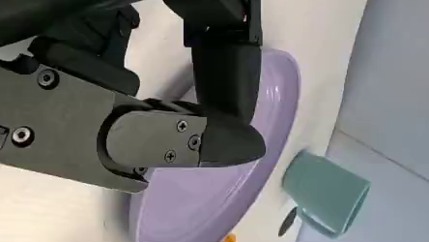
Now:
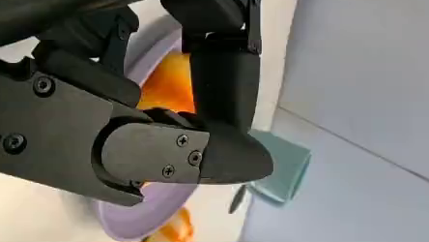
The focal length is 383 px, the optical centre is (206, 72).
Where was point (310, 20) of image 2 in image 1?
[375, 40]
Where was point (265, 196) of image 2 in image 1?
[317, 224]
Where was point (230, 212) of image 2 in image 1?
[279, 235]
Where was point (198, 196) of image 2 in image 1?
[244, 224]
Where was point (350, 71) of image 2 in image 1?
[419, 96]
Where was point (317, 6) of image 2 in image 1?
[384, 24]
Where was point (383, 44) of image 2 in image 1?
out of view
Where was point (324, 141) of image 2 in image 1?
[385, 170]
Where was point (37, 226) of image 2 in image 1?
out of view
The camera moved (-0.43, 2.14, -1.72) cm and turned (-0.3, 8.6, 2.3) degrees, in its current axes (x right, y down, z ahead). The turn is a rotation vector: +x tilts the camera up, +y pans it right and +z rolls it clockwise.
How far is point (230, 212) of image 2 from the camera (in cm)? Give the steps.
In image 1: (279, 235)
Lens distortion: small
Without the rotation = (279, 235) rotated by (0.3, -8.6, -2.3) degrees = (227, 228)
Parallax in y = 228 - 212 = 16 px
Pixels from centre = 228 - 72 = 156 px
Depth = (focal length * move down - pixels from centre * move ahead) / parallax = (383 * 2.14 - 156 * (-1.72)) / 16 = (819.62 - (-268.32)) / 16 = 1087.94 / 16 = 68.0 cm
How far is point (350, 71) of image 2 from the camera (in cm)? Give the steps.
In image 1: (419, 96)
Lens distortion: small
Without the rotation = (419, 96) rotated by (0.3, -8.6, -2.3) degrees = (350, 86)
Parallax in y = 86 - 71 = 15 px
Pixels from centre = 86 - 72 = 14 px
Depth = (focal length * move down - pixels from centre * move ahead) / parallax = (383 * 2.14 - 14 * (-1.72)) / 15 = (819.62 - (-24.08)) / 15 = 843.7 / 15 = 56.2 cm
